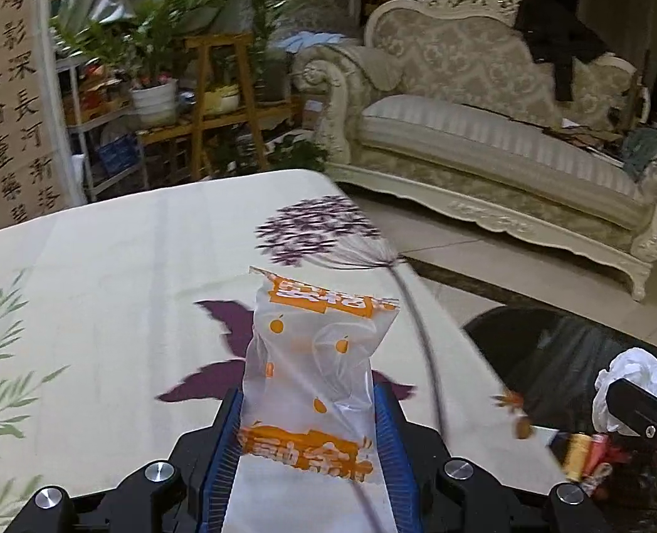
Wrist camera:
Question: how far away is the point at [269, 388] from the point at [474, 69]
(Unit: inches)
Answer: 82.8 in

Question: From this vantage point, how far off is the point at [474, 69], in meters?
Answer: 1.732 m

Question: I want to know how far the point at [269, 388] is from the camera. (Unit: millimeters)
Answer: 108 mm

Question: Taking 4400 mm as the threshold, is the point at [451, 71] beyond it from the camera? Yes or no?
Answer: no

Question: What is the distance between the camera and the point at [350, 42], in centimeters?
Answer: 221.8 cm

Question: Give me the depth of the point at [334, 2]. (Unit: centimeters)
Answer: 343.2 cm

